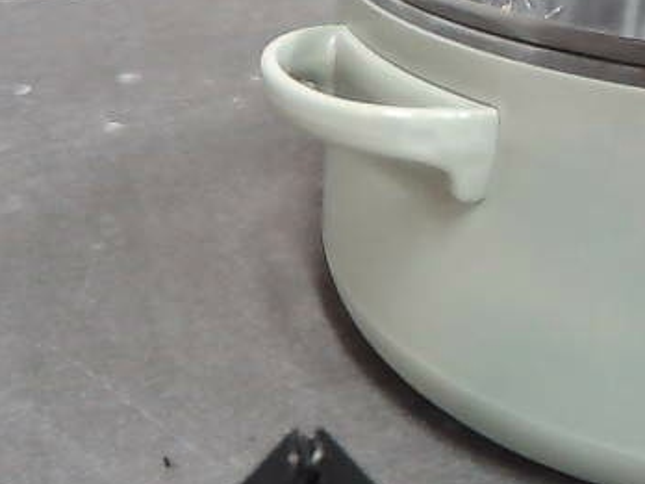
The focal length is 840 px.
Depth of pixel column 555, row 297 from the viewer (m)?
roughly 0.207m
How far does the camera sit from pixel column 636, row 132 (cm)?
roughly 18.0cm
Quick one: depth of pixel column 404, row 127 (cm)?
roughly 19.6cm
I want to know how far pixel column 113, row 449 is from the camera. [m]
roughly 0.266m
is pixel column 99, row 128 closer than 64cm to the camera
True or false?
true
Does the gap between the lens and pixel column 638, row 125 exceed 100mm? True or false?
true
